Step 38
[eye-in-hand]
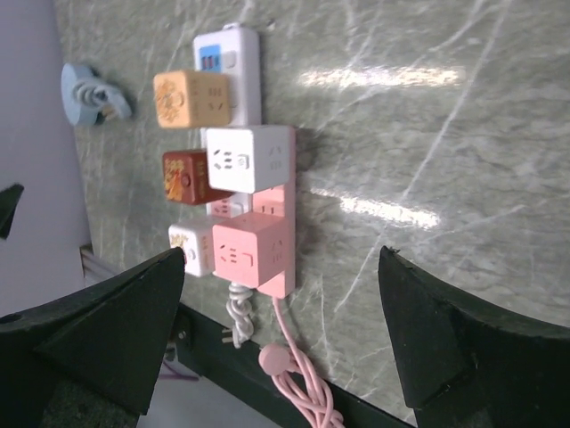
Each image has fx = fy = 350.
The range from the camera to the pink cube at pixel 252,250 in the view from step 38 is 34.3 centimeters.
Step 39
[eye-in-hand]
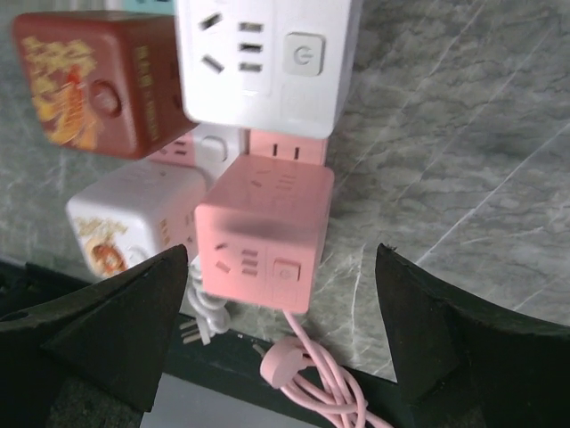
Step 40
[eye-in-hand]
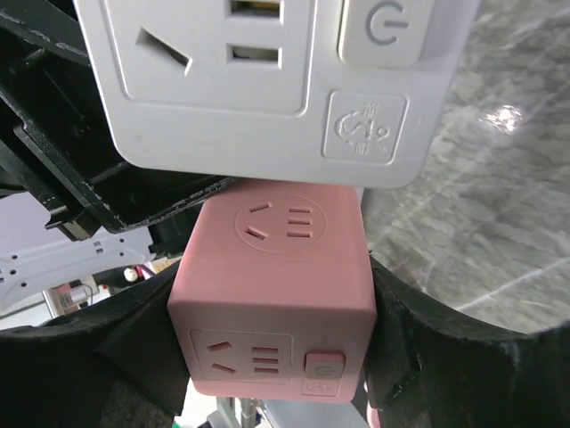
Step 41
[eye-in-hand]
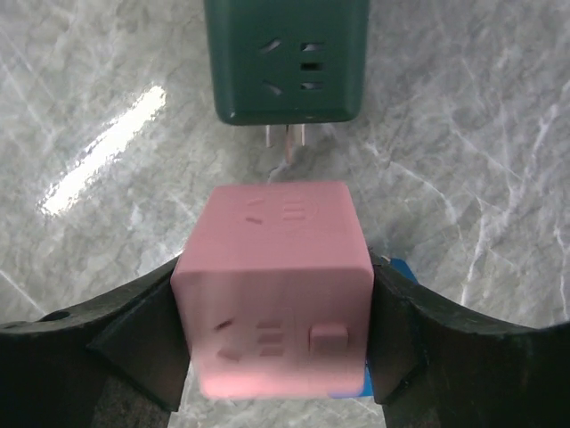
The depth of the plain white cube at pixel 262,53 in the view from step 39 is 11.8 centimeters.
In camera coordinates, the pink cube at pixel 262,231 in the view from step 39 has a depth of 16.0 centimeters.
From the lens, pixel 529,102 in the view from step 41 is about 19.7 centimeters away.
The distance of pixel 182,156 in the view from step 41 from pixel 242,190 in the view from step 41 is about 6.1 centimeters.
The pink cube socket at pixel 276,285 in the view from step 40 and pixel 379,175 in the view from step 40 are 4.3 centimeters apart.
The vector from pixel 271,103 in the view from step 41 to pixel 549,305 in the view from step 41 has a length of 28.4 centimeters.
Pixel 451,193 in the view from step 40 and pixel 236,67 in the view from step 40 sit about 21.8 centimeters from each other.
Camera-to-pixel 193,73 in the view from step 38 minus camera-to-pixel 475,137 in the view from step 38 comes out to 6.1 centimeters.
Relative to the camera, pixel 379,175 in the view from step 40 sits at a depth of 7.4 centimeters.
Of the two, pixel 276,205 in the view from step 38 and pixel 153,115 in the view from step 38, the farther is pixel 153,115 in the view from step 38.
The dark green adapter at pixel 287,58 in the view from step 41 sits 11.8 centimeters from the camera.
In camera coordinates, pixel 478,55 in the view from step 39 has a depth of 17.5 centimeters.
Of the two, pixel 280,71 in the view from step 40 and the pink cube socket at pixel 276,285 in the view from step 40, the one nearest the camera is pixel 280,71 in the view from step 40.
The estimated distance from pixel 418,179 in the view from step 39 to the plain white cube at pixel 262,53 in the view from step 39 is 13.7 centimeters.
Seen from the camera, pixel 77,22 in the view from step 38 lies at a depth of 59.0 centimeters.
